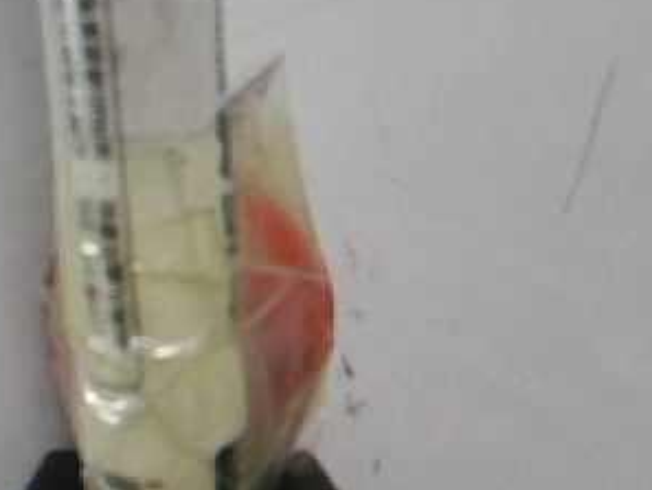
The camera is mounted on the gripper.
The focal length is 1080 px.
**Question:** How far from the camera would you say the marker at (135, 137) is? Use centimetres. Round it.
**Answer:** Approximately 8 centimetres

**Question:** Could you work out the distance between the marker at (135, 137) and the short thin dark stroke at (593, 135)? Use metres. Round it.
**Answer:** Approximately 0.06 metres

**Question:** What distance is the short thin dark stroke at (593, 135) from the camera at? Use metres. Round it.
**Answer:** Approximately 0.12 metres

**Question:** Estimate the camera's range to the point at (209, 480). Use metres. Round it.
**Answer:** Approximately 0.09 metres

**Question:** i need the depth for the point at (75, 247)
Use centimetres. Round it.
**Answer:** Approximately 9 centimetres

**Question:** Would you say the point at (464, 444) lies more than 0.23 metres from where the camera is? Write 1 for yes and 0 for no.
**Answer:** 0

